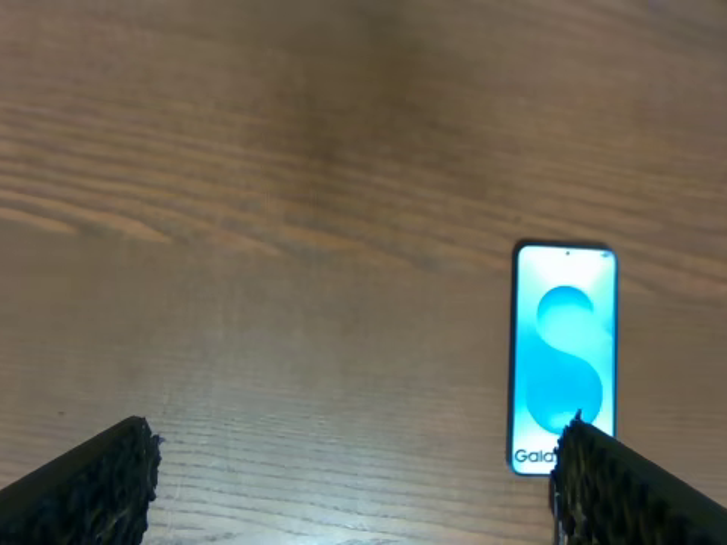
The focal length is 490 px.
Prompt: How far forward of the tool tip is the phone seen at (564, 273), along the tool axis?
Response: The phone seen at (564, 273) is 9.3 in ahead.

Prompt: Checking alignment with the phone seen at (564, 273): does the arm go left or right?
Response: It's right for the phone seen at (564, 273).

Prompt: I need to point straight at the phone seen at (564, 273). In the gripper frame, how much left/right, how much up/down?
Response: Move 5.6 in to the right and 3.1 in down.

